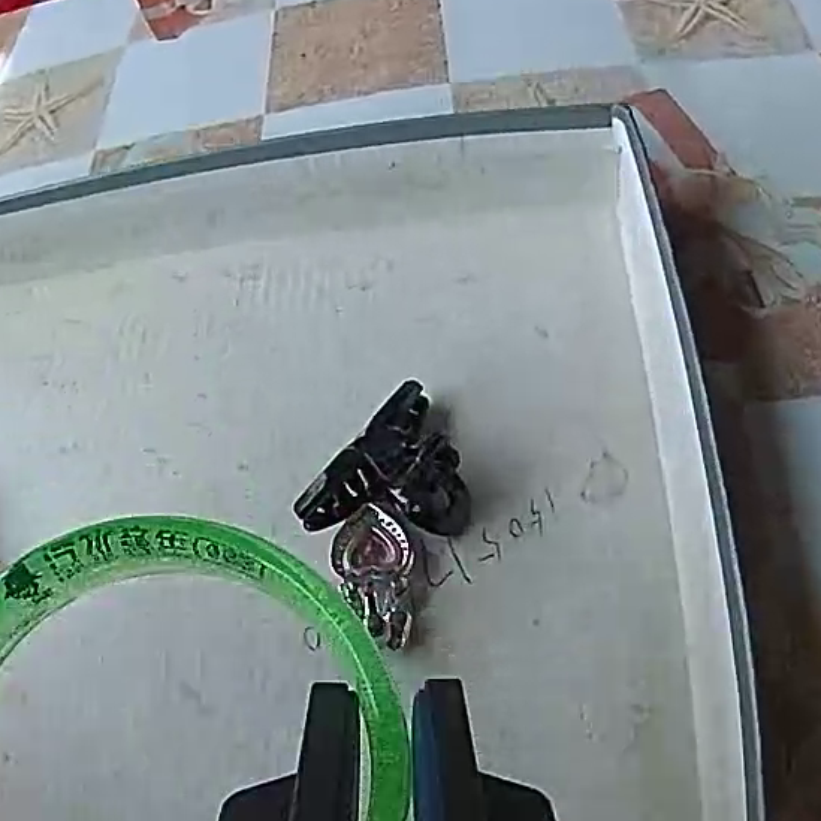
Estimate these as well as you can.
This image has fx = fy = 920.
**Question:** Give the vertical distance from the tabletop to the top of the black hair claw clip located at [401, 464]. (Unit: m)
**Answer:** Approximately 0.021 metres

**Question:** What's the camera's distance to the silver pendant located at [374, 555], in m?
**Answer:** Approximately 0.201 metres

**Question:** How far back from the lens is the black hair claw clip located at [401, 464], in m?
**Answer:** Approximately 0.200 metres

